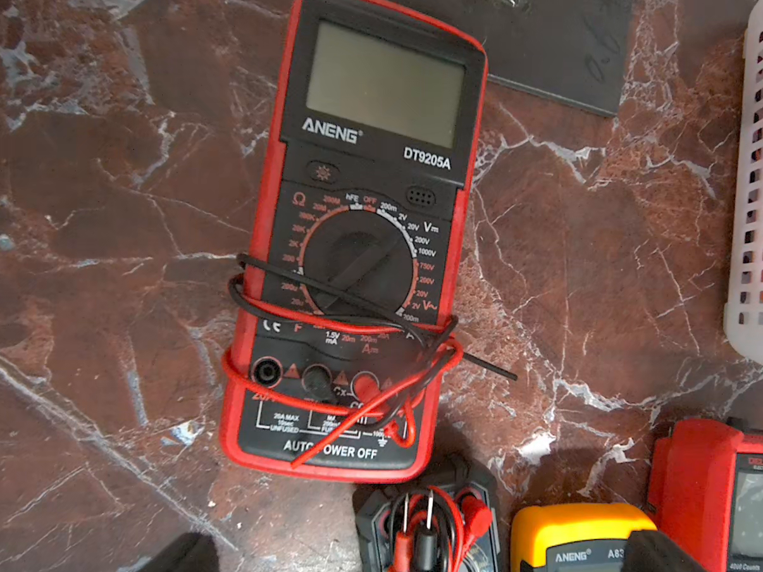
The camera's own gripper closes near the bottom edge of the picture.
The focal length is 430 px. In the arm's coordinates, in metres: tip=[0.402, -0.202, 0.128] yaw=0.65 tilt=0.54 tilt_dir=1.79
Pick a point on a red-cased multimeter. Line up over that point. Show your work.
Red-cased multimeter: pixel (381, 78)
Going straight down, the gripper lands at: (371, 448)
Error right in the picture: about 0.004 m
Error up in the picture: about 0.141 m
Picture right, in the arm's axes = (cos(yaw), sin(yaw)) = (cos(0.65), sin(0.65)) = (0.796, 0.605)
Picture up, in the arm's axes = (-sin(yaw), cos(yaw)) = (-0.605, 0.796)
Move = error right * picture right + error up * picture up = 0.004 * (0.796, 0.605) + 0.141 * (-0.605, 0.796) = (-0.082, 0.115) m
Goal = tip + move = (0.402, -0.202) + (-0.082, 0.115) = (0.320, -0.087) m
Length of the move = sqrt((-0.082)^2 + 0.115^2) = 0.141 m
Lined up before the move (within 0.02 m)? 0.141 >= 0.02, so no
